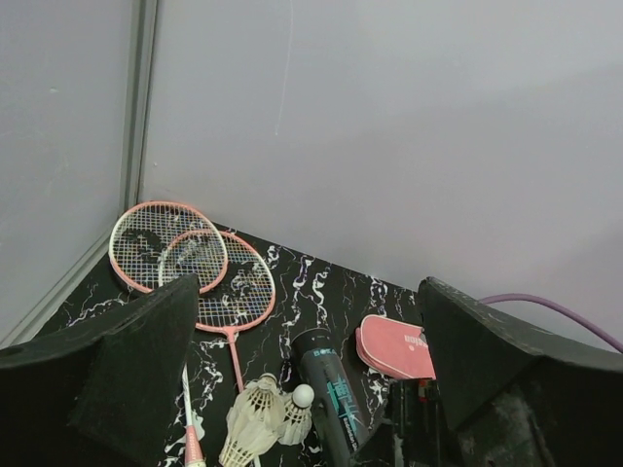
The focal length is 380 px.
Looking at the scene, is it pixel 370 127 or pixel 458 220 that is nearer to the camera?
pixel 370 127

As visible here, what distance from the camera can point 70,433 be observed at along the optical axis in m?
0.072

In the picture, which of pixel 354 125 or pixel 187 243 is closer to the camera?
pixel 354 125

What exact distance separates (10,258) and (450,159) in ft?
2.167

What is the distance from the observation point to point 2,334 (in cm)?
47.2

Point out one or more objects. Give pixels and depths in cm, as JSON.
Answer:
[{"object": "rackets", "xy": [185, 263], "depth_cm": 67.3}]

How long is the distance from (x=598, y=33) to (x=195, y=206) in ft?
2.375

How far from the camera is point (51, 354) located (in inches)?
2.85

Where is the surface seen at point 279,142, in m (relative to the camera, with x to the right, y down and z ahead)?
(-0.059, -0.168, 0.673)

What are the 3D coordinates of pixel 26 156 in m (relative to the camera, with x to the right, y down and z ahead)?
(-0.328, -0.093, 0.429)

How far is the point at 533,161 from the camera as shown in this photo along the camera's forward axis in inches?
25.38

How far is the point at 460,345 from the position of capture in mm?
108

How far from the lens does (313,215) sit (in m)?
0.758

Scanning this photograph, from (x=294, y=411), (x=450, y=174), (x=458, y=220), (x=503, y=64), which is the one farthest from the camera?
(x=458, y=220)

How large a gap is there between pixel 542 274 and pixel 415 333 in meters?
0.318

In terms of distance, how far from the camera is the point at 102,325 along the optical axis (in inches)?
3.66

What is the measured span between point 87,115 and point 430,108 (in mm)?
512

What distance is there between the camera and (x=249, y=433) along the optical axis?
438 mm
